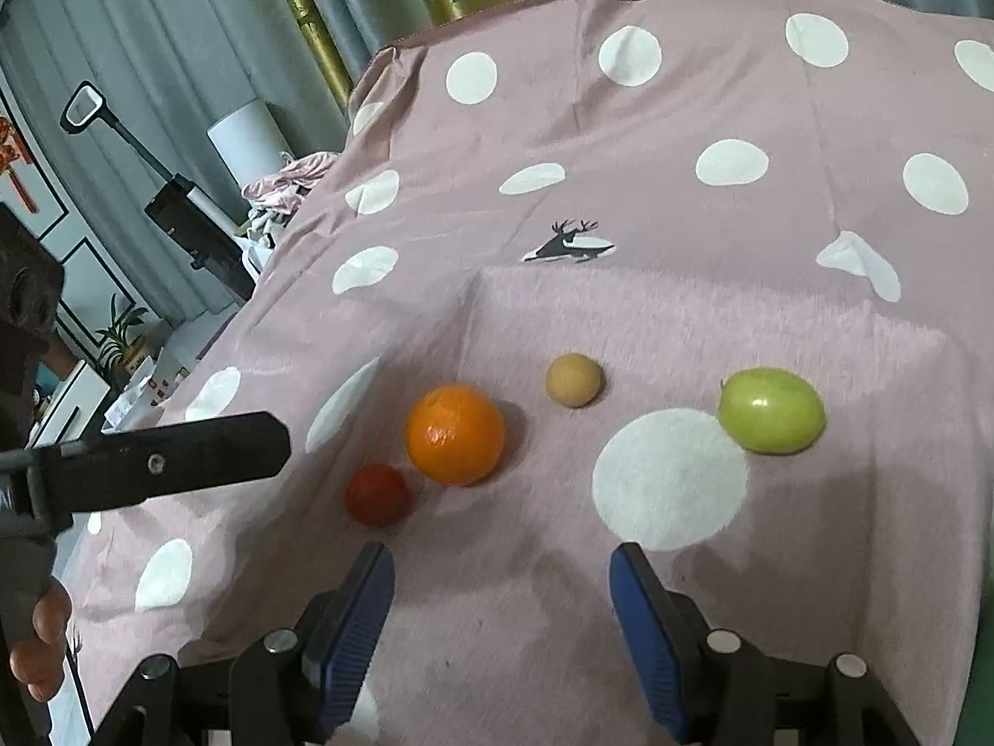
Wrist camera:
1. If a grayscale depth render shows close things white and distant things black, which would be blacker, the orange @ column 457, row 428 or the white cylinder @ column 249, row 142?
the white cylinder
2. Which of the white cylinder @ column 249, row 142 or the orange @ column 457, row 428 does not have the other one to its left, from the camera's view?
the white cylinder
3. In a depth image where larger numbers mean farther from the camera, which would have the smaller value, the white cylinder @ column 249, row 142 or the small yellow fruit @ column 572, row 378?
the small yellow fruit
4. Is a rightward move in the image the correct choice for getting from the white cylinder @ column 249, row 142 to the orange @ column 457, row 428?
yes
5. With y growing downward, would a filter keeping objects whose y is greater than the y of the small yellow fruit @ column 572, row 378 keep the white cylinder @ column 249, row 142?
no
